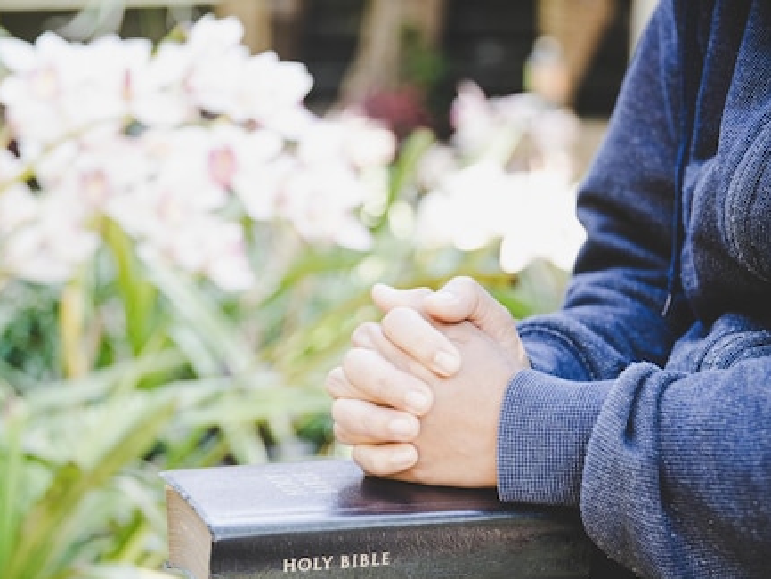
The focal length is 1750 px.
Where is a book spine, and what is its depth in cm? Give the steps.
Pixel: (397, 560)
Edges: (212, 574), (590, 549)
Apparent span = √((590 - 212)² + (574 - 549)²) = 379 px
Physical span ≈ 18.5 cm
Depth = focal length × physical span / apparent span = 1750 × 18.5 / 379 = 85.4 cm
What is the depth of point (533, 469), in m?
0.883
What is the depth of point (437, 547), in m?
0.860
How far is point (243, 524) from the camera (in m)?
0.841
